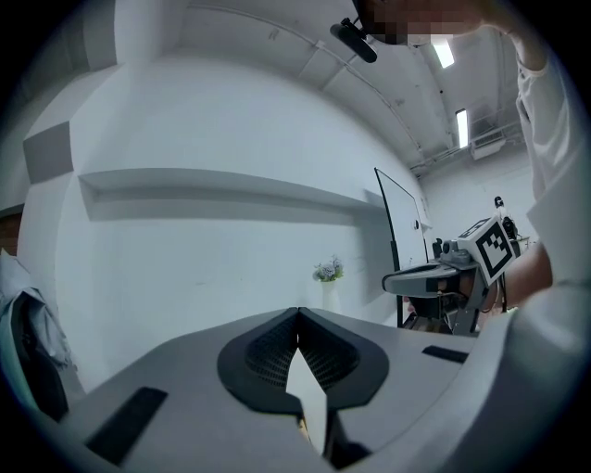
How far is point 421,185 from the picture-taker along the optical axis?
403.4 centimetres

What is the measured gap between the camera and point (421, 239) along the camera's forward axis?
4.723ft

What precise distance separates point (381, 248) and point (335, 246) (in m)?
0.778

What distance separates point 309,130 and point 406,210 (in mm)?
1259

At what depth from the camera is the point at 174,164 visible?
426 millimetres

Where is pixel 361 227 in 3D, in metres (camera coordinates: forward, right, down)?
(1.297, 0.653, -0.087)

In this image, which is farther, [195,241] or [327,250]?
[327,250]

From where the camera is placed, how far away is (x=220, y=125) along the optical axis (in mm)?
558

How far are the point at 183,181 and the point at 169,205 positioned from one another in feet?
0.450

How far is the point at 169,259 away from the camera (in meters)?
0.488

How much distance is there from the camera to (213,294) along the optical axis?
55.7 cm

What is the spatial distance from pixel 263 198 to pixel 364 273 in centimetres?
105.5

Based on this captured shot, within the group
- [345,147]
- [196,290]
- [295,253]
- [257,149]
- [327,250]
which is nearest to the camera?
[196,290]

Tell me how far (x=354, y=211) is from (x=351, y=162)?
46.6cm

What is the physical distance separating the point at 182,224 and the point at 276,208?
20.53 inches

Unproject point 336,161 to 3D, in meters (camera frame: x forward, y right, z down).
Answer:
(1.012, 0.329, -0.597)

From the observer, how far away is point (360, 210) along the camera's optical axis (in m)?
1.302

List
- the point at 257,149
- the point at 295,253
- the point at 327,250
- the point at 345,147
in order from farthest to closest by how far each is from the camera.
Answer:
the point at 345,147 → the point at 327,250 → the point at 295,253 → the point at 257,149

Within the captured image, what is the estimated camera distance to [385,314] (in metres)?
1.250

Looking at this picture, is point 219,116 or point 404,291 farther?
point 219,116

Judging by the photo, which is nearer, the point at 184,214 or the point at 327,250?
the point at 184,214

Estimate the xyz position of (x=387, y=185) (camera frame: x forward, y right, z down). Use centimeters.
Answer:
(107.4, 82.3, -45.2)

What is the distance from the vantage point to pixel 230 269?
625 mm
